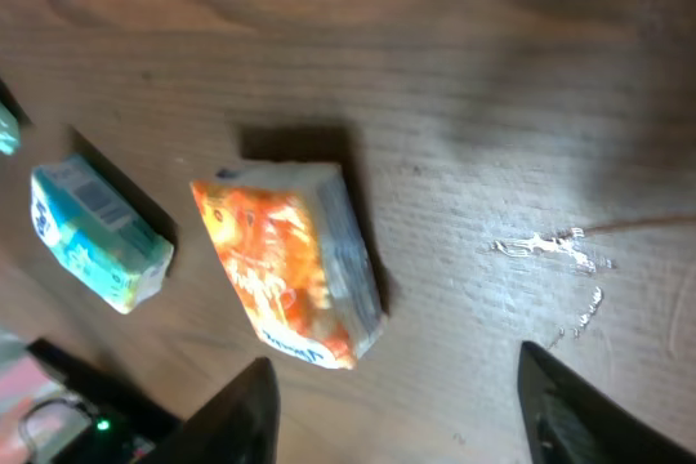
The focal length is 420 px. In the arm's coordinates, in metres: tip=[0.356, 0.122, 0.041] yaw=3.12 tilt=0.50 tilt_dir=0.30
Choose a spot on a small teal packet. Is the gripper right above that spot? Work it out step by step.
Small teal packet: pixel (103, 244)
Where the gripper would land: (464, 256)
Gap right in the image: about -0.171 m
Gap up in the image: about -0.036 m (measured parallel to the ground, though from here the point appears above the landing spot)
Image right, in the arm's axes = (cos(yaw), sin(yaw)) = (cos(3.12), sin(3.12)) = (-1.000, 0.022)
Image up, in the arm's axes = (-sin(yaw), cos(yaw)) = (-0.022, -1.000)
Move = gap right * image right + gap up * image up = -0.171 * (-1.000, 0.022) + (-0.036) * (-0.022, -1.000) = (0.172, 0.032) m
Target = tip + move = (0.356, 0.122) + (0.172, 0.032) = (0.528, 0.154) m
Length of the move = sqrt(0.172^2 + 0.032^2) = 0.175 m
Lined up (within 0.02 m)? 0.175 >= 0.02, so no
